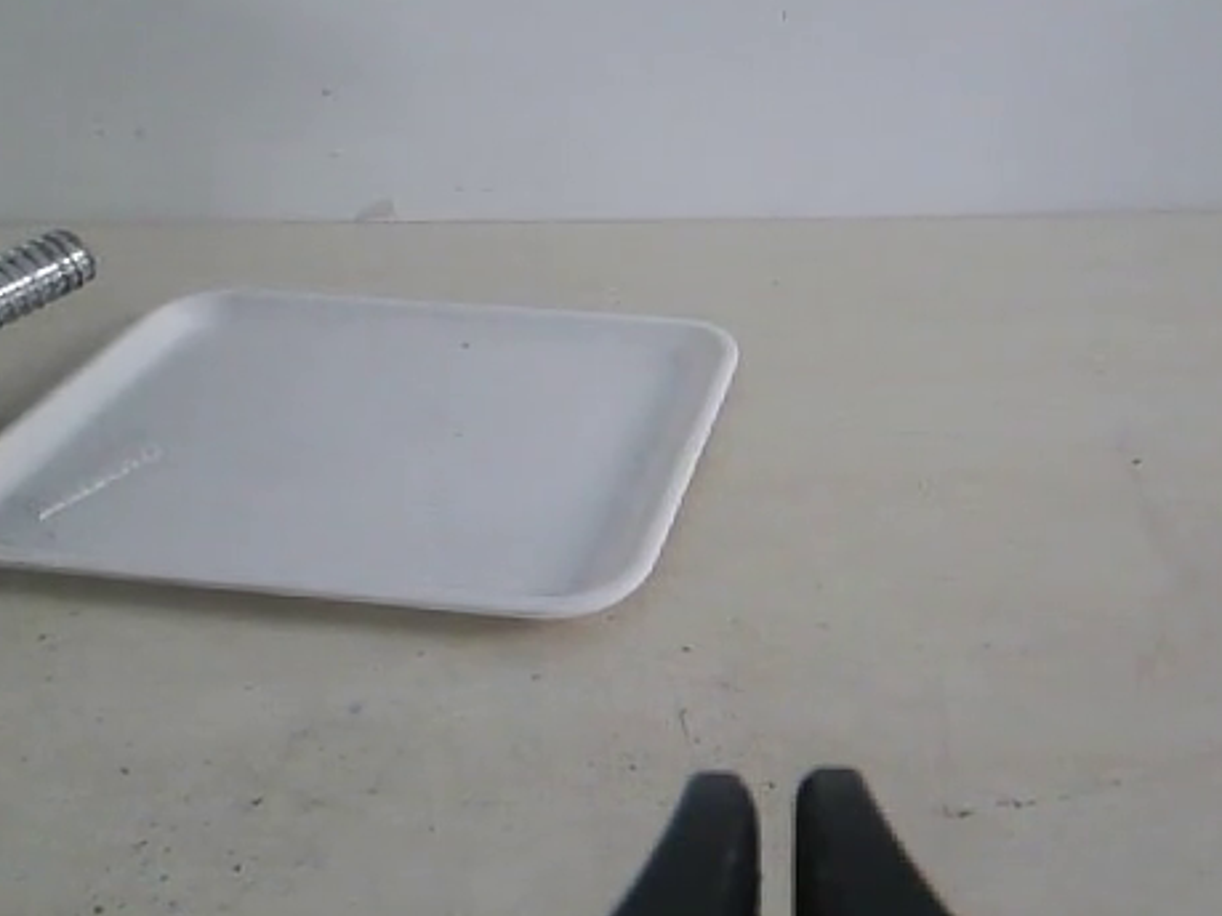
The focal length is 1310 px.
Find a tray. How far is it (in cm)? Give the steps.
Location: (368, 432)
Opposite edges: (5, 426), (690, 474)
Span in pixels = sqrt((690 - 5)**2 + (474 - 426)**2) = 687 px
True span ~ 26.4 cm
Distance = focal length * true span / span in pixels = 1310 * 26.4 / 687 = 50.3 cm
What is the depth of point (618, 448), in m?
0.495
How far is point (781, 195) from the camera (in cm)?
66.4
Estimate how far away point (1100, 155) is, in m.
0.648
